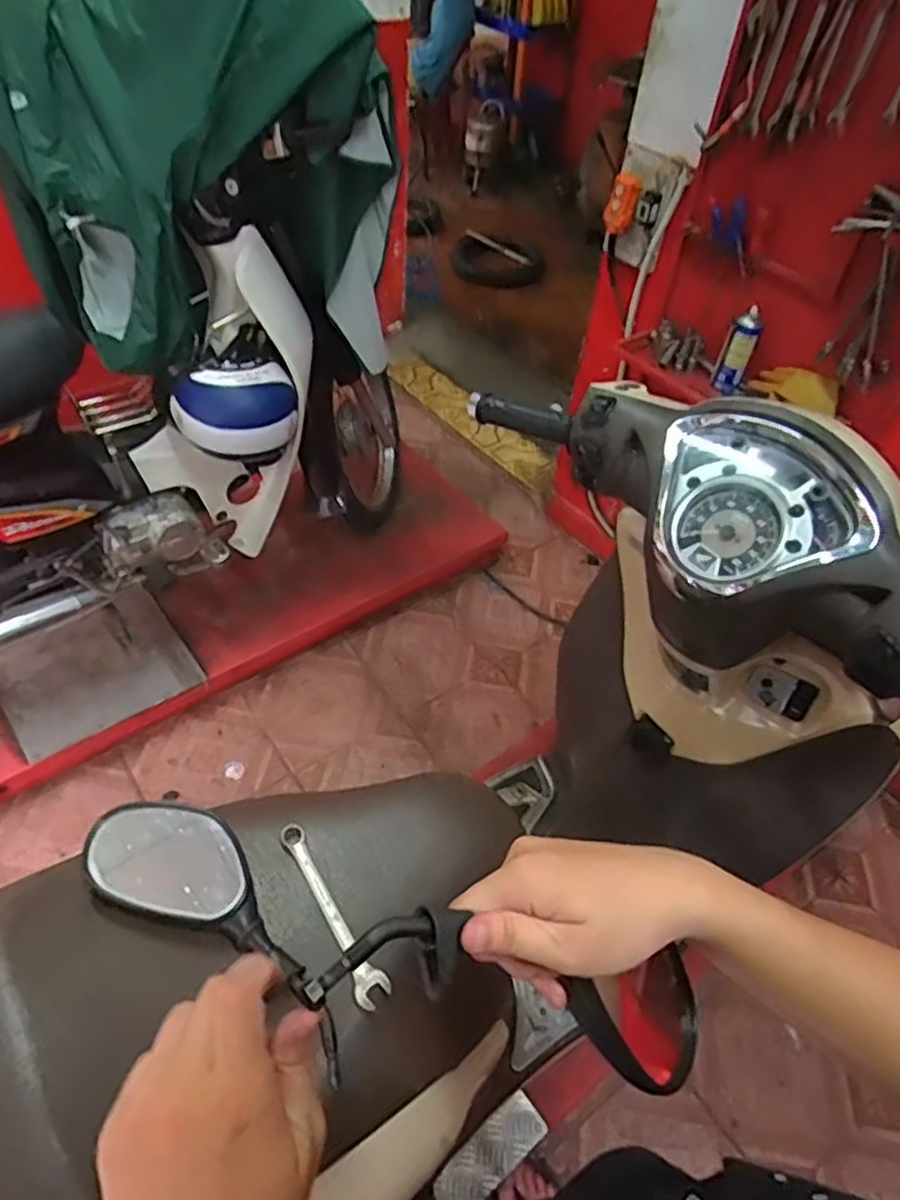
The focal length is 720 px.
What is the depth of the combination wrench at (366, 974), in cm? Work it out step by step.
Opposite edges: (293, 823), (377, 1005)
Physical size across the view ≈ 17.5 cm
Size in pixels = √((377 - 293)² + (1005 - 823)²) = 200 px
Depth = focal length × physical size / size in pixels = 720 × 17.5 / 200 = 63.0 cm
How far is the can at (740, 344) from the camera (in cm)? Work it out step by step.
Opposite edges: (756, 305), (721, 395)
Physical size across the view ≈ 21.3 cm
Size in pixels = √((756 - 721)² + (395 - 305)²) = 97 px
Depth = focal length × physical size / size in pixels = 720 × 21.3 / 97 = 158.1 cm
